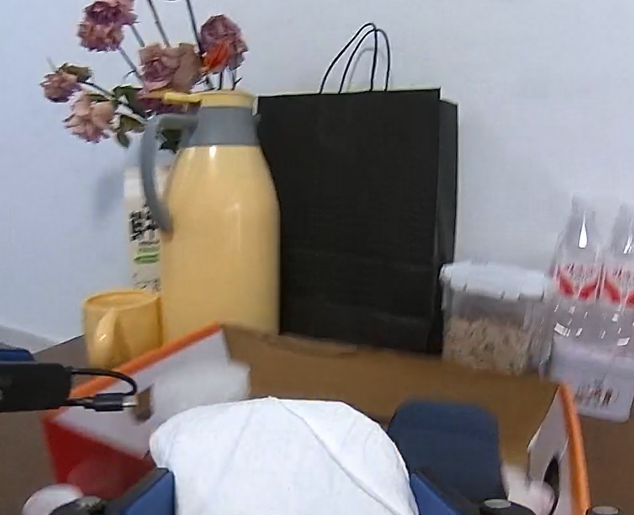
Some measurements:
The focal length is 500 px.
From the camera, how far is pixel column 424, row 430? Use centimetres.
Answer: Roughly 26.0 centimetres from the viewpoint.
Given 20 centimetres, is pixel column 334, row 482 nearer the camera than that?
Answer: yes
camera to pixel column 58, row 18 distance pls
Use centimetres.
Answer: 94.9 centimetres or so.
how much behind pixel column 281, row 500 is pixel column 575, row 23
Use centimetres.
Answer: My estimate is 41.7 centimetres.
